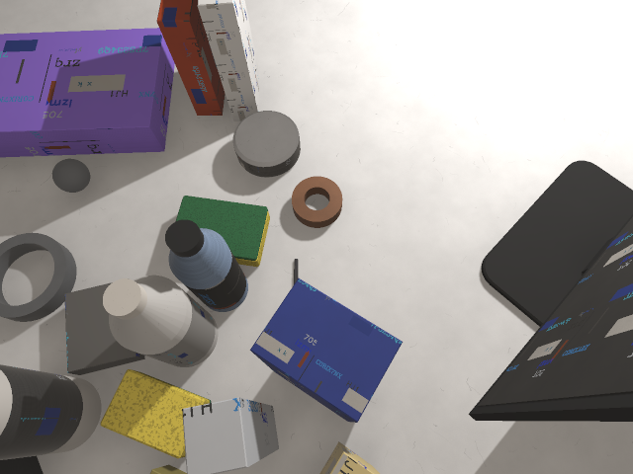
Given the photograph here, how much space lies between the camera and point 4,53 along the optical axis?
2.004ft

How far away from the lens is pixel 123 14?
0.710 meters

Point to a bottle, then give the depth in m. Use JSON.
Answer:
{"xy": [206, 266], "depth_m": 0.410}

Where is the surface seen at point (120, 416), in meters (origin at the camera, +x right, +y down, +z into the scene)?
(-0.198, 0.181, 0.459)

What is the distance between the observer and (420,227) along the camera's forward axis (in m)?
0.563

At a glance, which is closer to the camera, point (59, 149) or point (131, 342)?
point (131, 342)

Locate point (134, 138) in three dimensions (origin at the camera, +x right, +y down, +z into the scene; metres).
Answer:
(-0.234, -0.126, 0.583)

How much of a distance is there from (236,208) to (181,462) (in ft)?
0.924

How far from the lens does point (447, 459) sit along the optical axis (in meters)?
0.466

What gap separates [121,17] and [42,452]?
2.019 feet

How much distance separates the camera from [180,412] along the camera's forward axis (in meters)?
0.459

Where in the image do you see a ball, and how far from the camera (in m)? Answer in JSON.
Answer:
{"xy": [71, 175], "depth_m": 0.560}

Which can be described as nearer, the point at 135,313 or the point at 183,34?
the point at 135,313

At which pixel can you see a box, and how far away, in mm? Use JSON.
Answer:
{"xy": [192, 54], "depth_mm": 528}

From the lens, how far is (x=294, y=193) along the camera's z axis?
564mm

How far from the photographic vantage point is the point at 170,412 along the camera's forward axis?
45.9 cm

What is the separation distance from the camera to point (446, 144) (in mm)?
607

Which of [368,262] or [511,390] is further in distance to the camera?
[368,262]

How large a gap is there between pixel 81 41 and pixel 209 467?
0.581 m

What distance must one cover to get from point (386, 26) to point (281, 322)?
529 mm
